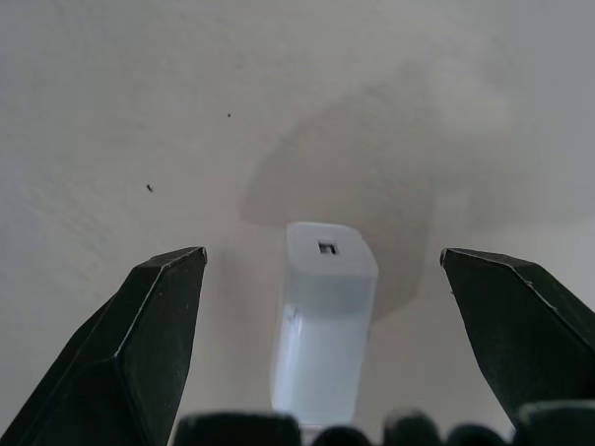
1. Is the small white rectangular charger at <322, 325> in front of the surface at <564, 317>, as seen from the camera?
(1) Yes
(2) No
2
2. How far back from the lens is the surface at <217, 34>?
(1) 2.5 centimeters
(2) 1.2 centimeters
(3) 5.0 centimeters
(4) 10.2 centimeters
4
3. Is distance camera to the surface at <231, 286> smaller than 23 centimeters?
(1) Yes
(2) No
1
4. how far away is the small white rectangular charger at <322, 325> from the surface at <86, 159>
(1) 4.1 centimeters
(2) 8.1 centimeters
2
